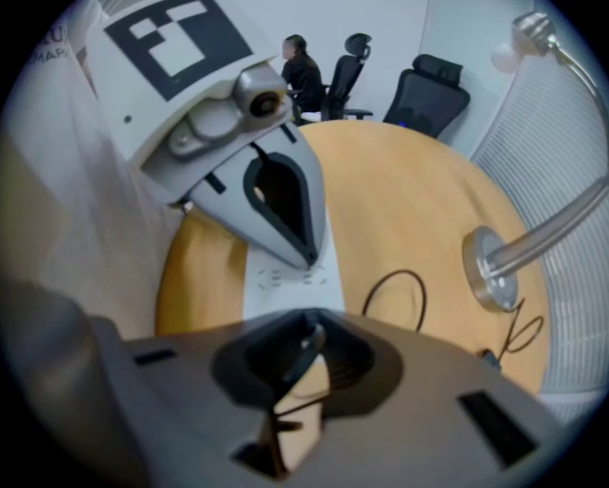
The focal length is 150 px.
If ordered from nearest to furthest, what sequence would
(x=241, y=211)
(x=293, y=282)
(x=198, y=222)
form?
(x=241, y=211) < (x=293, y=282) < (x=198, y=222)

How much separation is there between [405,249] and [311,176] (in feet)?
0.503

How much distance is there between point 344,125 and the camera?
357mm

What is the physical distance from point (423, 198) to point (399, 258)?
150 millimetres

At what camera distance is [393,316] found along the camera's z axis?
13.6 cm

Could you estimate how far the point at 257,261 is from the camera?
0.148m

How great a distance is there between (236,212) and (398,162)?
13.72 inches

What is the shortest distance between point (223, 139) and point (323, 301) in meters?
0.146

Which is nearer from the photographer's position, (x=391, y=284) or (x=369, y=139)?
(x=391, y=284)

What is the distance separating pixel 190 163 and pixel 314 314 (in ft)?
0.445

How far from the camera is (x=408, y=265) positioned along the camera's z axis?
0.161 meters

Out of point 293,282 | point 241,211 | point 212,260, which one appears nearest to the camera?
point 241,211

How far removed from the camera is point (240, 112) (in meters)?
0.073

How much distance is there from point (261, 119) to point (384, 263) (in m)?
0.191

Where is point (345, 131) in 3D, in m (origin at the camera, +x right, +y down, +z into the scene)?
(0.112, -0.307, 0.331)

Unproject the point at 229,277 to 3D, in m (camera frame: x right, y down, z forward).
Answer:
(-0.091, 0.040, 0.164)

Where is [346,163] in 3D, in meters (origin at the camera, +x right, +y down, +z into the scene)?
(0.083, -0.159, 0.257)

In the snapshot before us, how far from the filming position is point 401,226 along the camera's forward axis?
0.616 feet

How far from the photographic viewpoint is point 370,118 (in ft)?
3.974

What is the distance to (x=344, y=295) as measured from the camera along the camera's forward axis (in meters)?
0.150

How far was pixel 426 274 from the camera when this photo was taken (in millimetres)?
154

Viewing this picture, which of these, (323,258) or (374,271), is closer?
(323,258)
